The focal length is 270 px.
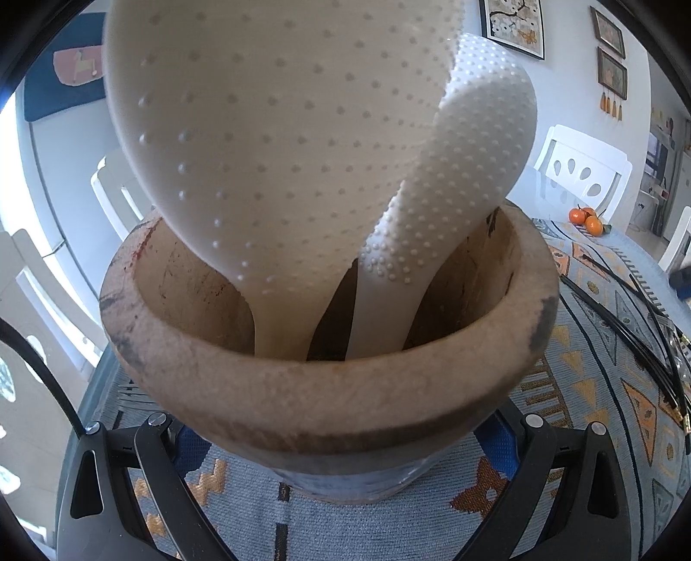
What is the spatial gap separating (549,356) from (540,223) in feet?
0.87

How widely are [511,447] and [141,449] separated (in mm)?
108

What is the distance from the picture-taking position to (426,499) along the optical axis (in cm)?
9.2

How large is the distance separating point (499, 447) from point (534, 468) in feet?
0.07

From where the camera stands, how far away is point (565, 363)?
135 mm

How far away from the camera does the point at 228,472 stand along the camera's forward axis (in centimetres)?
10.6

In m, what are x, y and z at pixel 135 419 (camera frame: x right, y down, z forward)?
(-0.138, 0.087, 0.121)

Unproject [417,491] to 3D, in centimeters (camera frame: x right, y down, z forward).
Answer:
(3.6, 9.7, 9.6)

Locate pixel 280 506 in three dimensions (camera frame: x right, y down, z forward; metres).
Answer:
(-0.030, 0.105, 0.094)

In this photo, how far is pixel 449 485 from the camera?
0.314ft

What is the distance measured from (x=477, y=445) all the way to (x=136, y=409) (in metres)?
0.21

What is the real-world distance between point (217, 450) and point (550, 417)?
195mm

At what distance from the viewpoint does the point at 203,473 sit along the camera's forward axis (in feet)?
0.34

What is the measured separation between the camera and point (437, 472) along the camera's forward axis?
0.335 feet

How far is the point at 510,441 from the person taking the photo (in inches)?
2.38

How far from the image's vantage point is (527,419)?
0.07 m

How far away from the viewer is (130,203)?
304 millimetres
